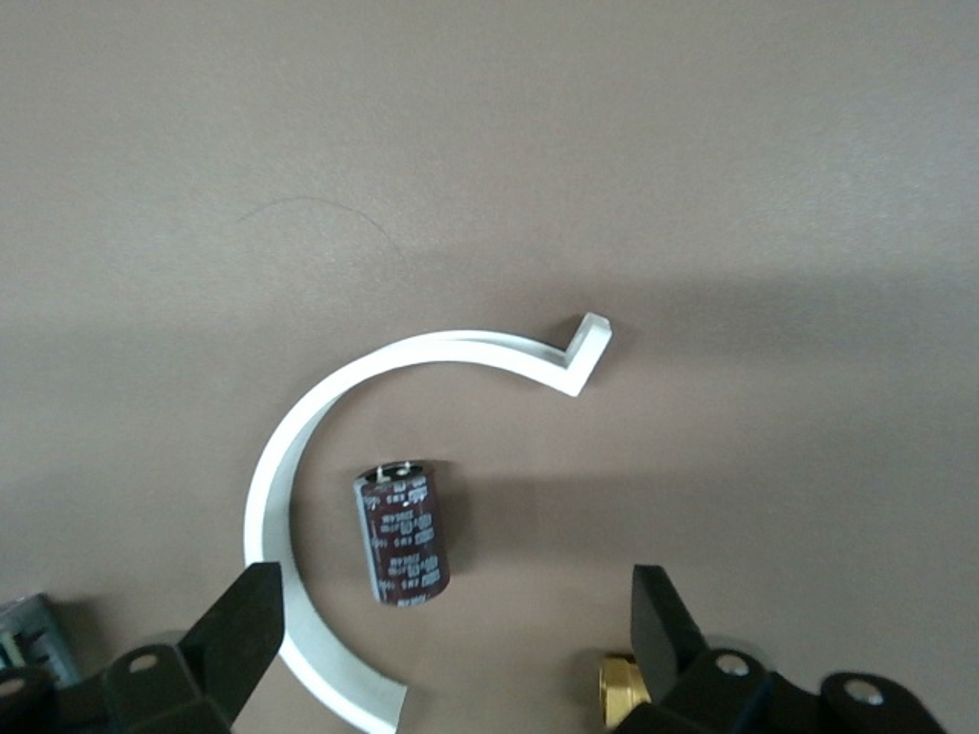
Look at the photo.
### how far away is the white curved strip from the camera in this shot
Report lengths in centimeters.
23.5 centimetres.

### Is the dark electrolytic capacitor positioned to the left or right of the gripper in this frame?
Left.

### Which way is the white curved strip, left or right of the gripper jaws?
Left.

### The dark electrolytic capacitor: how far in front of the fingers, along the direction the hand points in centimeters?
4.6 centimetres.

